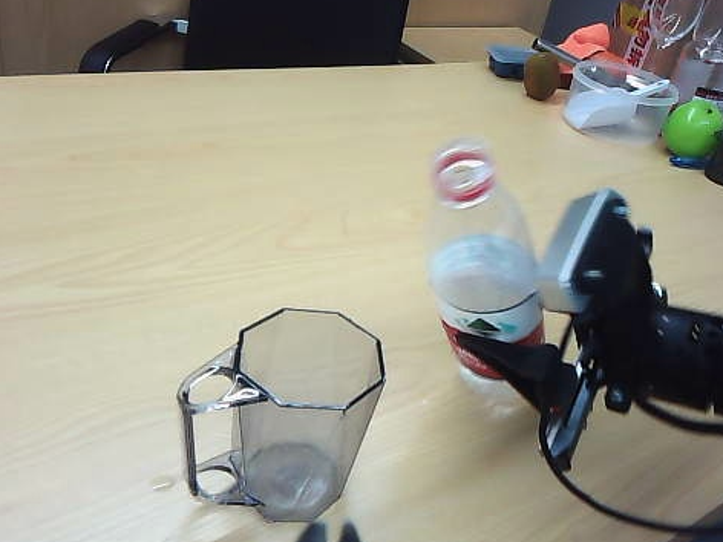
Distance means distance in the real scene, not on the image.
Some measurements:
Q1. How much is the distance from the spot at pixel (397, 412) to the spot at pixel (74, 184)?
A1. approx. 383 mm

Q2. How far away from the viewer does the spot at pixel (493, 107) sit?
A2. approx. 1025 mm

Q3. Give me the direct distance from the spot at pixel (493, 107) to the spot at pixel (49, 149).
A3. approx. 609 mm

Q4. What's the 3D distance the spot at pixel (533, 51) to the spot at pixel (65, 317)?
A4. approx. 893 mm

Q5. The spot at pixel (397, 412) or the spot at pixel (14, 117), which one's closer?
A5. the spot at pixel (397, 412)

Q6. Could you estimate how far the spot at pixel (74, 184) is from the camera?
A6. approx. 661 mm

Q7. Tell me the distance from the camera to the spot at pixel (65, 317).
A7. approx. 514 mm

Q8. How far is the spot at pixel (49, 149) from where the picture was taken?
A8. approx. 705 mm

